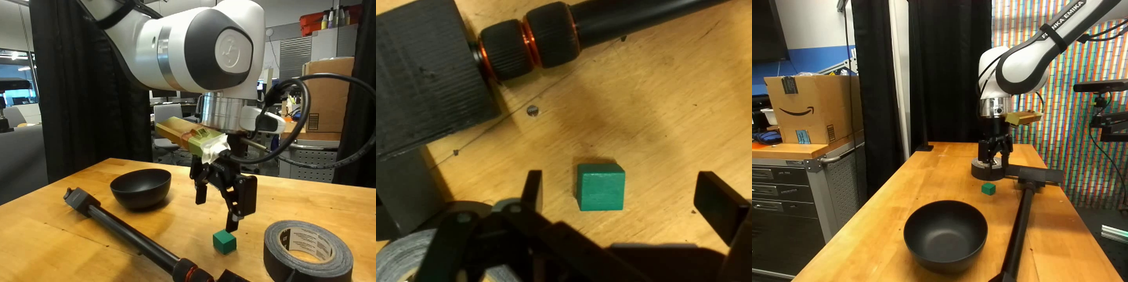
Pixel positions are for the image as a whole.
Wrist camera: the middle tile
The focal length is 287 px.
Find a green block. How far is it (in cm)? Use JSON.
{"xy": [602, 188], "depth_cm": 21.9}
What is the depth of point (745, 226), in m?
0.097
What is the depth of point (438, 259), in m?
0.086
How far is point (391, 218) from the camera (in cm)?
18.4
